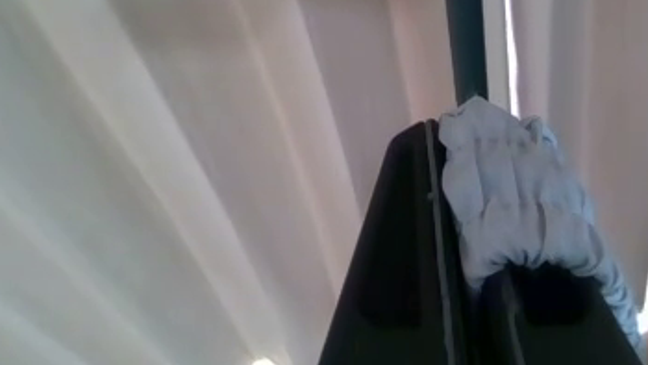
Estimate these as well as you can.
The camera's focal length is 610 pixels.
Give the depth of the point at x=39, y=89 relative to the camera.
0.586 m
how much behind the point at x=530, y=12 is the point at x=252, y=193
0.175 m
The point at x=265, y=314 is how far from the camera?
0.896 m
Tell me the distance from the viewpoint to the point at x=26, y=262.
0.778 m
